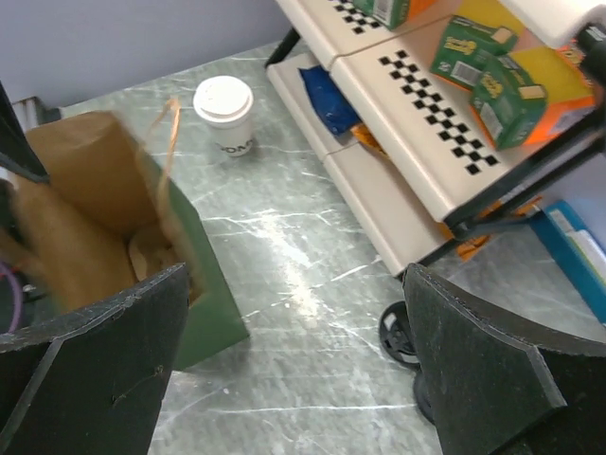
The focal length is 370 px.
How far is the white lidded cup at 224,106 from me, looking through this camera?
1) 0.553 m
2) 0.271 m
1
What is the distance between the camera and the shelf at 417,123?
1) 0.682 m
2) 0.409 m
2
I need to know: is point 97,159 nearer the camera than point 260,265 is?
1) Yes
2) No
1
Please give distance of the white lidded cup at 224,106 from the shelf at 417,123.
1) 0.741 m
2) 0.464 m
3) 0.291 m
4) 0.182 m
3
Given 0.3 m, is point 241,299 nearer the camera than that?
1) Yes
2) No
2
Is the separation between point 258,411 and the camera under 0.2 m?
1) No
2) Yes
1
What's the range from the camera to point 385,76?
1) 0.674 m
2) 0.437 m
2
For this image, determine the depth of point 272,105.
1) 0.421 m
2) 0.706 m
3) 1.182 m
2
